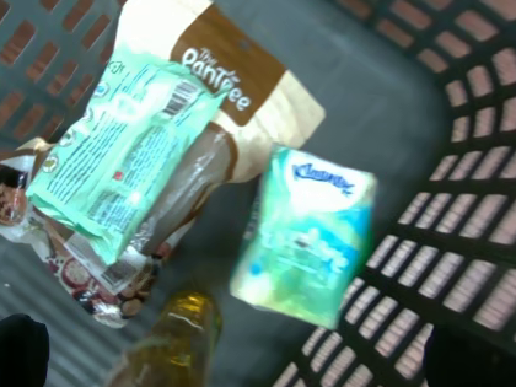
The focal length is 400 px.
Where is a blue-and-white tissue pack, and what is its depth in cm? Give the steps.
Pixel: (310, 238)
Edge pixels: (283, 313), (332, 163)
Size in the image = √((332 - 283)² + (313 - 163)²) = 158 px
Actual size ≈ 7.2 cm
Depth = focal length · actual size / size in the image = 400 · 7.2 / 158 = 18.2 cm
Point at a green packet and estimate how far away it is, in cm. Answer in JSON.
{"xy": [125, 149], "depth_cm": 23.8}
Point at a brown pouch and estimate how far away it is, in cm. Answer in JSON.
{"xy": [261, 98], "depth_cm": 26.3}
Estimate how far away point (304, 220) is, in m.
0.18
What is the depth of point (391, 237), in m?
0.27
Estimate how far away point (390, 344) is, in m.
0.20
